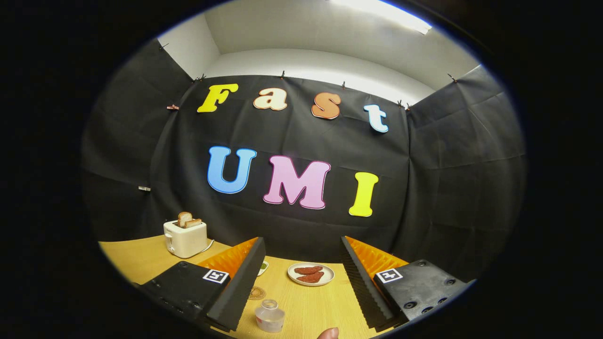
the square black-and-white marker at (215, 275) z-depth: 5.7 centimetres.
the spot at pixel (286, 227) camera range: 79.6 centimetres.
foreground pick, the spot at pixel (301, 214) vs the spot at pixel (273, 267): The spot at pixel (273, 267).
depth reading for the spot at pixel (267, 209): 81.0 centimetres.
the spot at pixel (193, 187) distance from viewpoint: 81.7 centimetres.
